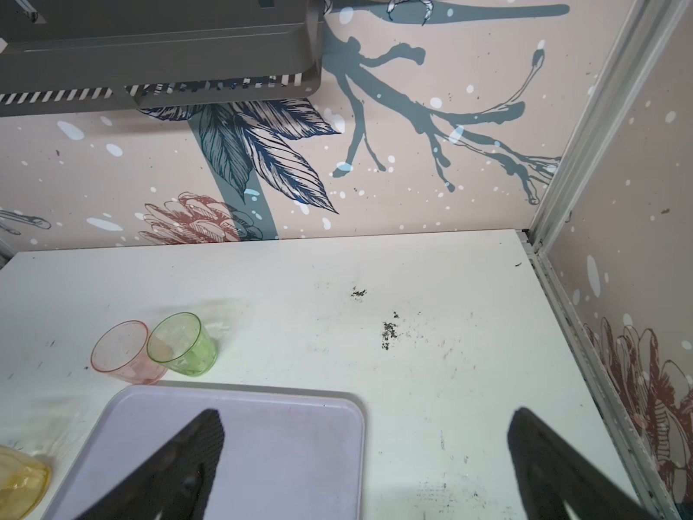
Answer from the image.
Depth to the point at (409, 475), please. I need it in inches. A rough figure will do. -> 14 inches
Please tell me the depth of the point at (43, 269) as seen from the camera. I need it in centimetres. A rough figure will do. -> 67 centimetres
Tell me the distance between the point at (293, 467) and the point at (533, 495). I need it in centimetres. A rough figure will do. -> 38 centimetres
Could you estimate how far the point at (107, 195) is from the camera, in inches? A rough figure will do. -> 24 inches
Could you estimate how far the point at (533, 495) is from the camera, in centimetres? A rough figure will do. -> 8 centimetres
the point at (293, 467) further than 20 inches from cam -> No
